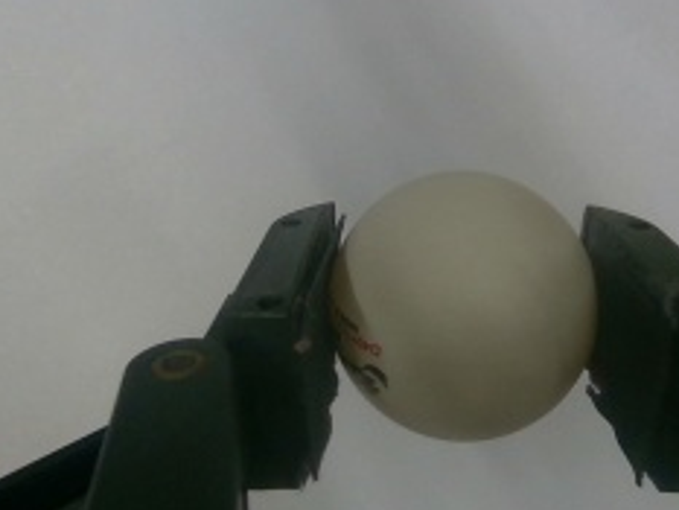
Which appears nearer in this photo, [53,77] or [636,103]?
[53,77]

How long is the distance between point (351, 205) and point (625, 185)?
126 millimetres

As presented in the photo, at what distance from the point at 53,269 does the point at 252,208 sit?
0.076 meters

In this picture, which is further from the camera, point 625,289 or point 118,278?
point 118,278

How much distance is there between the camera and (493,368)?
8.1cm

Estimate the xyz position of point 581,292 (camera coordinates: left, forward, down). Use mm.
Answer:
(-34, 86, 5)

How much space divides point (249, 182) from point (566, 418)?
167mm

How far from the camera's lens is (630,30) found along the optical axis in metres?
0.278

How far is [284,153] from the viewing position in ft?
0.844

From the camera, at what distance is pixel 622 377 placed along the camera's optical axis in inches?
3.18

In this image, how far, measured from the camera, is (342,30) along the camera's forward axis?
0.262m

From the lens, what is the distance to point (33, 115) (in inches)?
9.70

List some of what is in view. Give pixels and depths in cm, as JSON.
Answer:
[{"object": "glossy off-white ball", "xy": [464, 304], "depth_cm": 8.2}]

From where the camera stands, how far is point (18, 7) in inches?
9.72

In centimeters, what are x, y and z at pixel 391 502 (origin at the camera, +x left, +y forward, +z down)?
(-2.2, 25.8, 9.9)

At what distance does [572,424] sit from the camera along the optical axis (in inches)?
10.59

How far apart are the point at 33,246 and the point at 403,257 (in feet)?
0.657

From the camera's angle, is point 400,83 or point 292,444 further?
point 400,83
